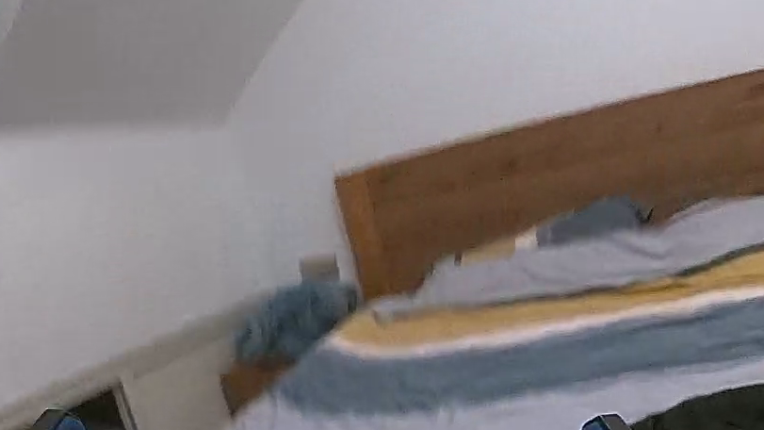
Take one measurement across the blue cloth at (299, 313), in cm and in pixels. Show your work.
Physical span ≈ 41.6 cm
Endpoints: (246, 361), (337, 281)
Span in the image = √((337 − 246)² + (361 − 281)²) = 121 px
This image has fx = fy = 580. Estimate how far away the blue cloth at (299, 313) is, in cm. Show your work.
Distance from the camera = focal length × physical span ÷ span in the image = 580 × 41.6 ÷ 121 = 199.4 cm
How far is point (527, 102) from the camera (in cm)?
170.5
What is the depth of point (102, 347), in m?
1.625
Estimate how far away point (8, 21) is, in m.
1.197
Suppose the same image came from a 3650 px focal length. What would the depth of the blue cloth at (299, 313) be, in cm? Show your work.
Distance from the camera = focal length × physical span ÷ span in the image = 3650 × 41.6 ÷ 121 = 1254.9 cm
